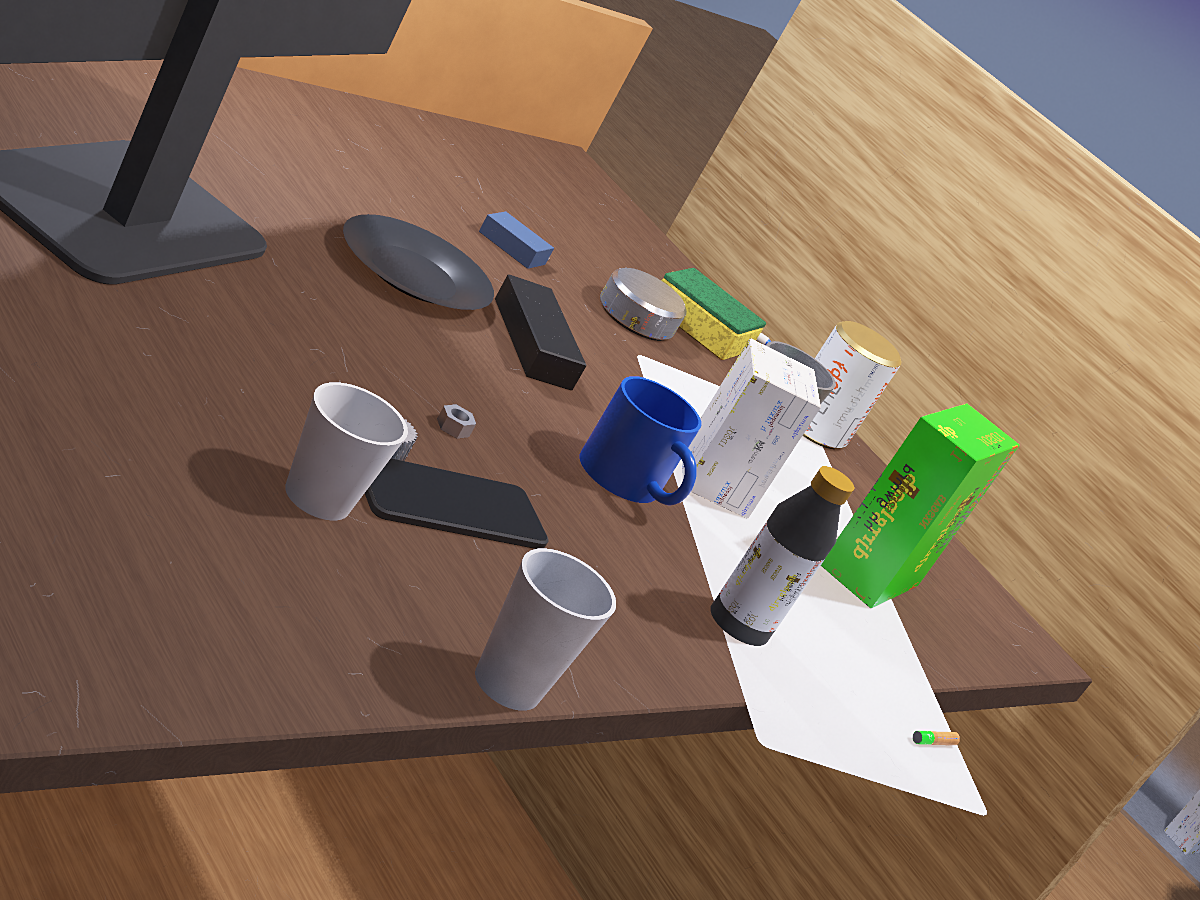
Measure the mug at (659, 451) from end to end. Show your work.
Physical size ≈ 9.3 cm
Edges: (601, 417), (696, 473)
Apparent size = √((696 - 601)² + (473 - 417)²) = 110 px
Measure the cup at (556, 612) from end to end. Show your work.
Physical size ≈ 10.4 cm
Edges: (515, 709), (579, 560)
Apparent size = √((579 - 515)² + (709 - 560)²) = 162 px
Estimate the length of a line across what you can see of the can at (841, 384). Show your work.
Physical size ≈ 12.5 cm
Edges: (806, 438), (876, 332)
Apparent size = √((876 - 806)² + (438 - 332)²) = 127 px
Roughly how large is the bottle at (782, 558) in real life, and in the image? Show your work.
Physical size ≈ 15.2 cm
Edges: (732, 635), (840, 472)
Apparent size = √((840 - 732)² + (635 - 472)²) = 196 px
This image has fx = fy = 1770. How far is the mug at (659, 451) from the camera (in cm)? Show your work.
Depth = focal length · physical size / apparent size = 1770 · 9.3 / 110 = 149.6 cm
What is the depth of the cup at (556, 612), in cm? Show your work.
Depth = focal length · physical size / apparent size = 1770 · 10.4 / 162 = 113.6 cm
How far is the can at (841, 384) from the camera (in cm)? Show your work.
Depth = focal length · physical size / apparent size = 1770 · 12.5 / 127 = 174.2 cm
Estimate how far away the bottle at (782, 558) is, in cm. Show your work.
Depth = focal length · physical size / apparent size = 1770 · 15.2 / 196 = 137.3 cm
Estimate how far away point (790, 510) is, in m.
1.321
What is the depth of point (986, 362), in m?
1.994
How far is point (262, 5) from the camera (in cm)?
136.2
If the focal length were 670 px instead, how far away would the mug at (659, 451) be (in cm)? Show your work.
Depth = focal length · physical size / apparent size = 670 · 9.3 / 110 = 56.6 cm
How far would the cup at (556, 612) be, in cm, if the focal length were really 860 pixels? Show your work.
Depth = focal length · physical size / apparent size = 860 · 10.4 / 162 = 55.2 cm
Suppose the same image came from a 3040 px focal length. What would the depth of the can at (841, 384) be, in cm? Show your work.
Depth = focal length · physical size / apparent size = 3040 · 12.5 / 127 = 299.2 cm
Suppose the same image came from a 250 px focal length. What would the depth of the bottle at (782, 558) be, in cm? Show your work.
Depth = focal length · physical size / apparent size = 250 · 15.2 / 196 = 19.4 cm
